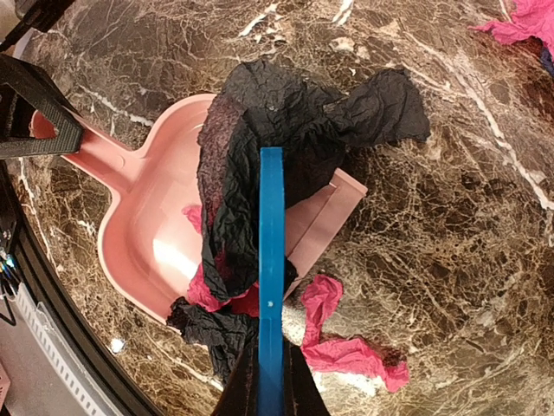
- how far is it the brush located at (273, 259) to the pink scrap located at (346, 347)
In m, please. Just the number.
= 0.117
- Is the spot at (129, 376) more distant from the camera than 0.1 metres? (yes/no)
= Yes
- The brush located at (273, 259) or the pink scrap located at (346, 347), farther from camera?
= pink scrap
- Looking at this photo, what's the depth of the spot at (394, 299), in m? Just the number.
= 0.163
